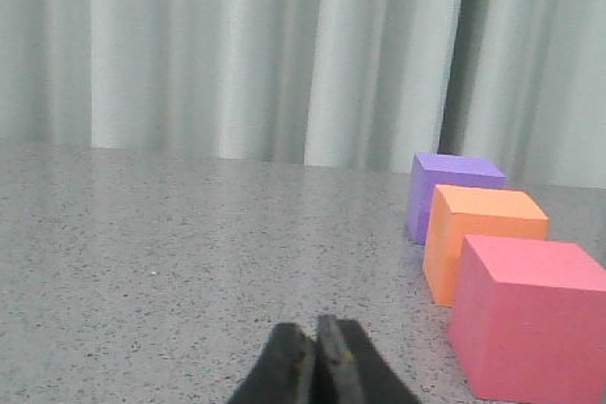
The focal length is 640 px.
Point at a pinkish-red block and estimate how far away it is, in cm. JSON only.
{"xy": [538, 315], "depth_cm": 28.9}
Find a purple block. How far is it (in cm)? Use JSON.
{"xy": [433, 168], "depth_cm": 48.2}
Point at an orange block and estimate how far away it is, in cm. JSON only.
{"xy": [462, 213], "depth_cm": 37.6}
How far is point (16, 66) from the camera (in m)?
0.697
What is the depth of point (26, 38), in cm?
69.4
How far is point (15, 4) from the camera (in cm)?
67.7
